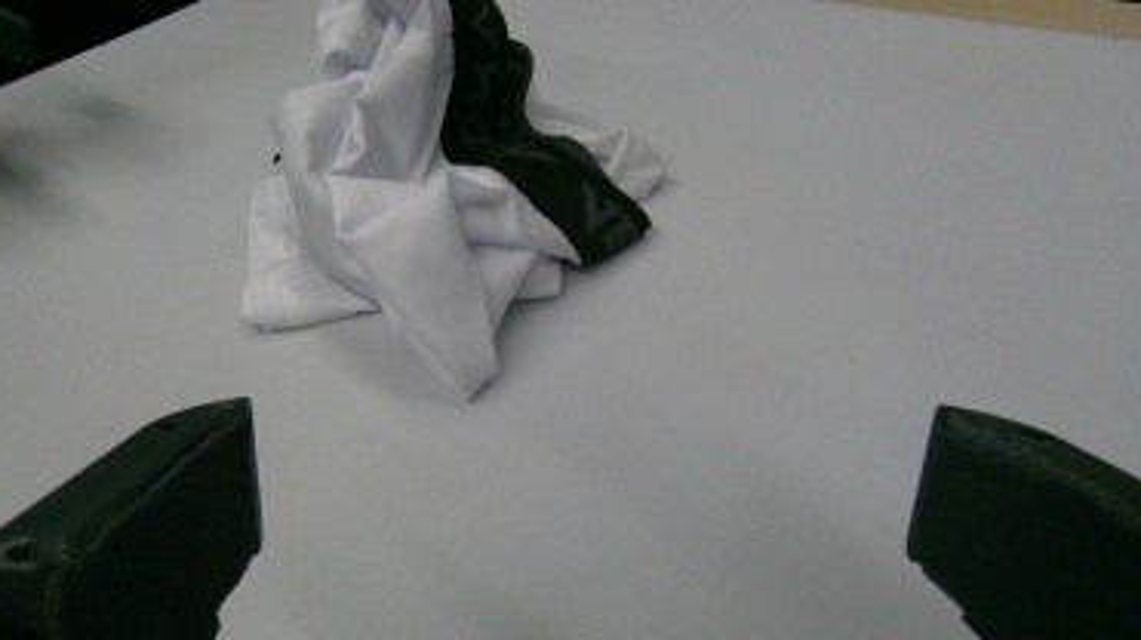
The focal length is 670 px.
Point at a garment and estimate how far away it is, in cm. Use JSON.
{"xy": [401, 235], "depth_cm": 20.7}
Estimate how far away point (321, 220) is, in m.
0.229
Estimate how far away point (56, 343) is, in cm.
27.9
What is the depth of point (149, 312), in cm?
28.2
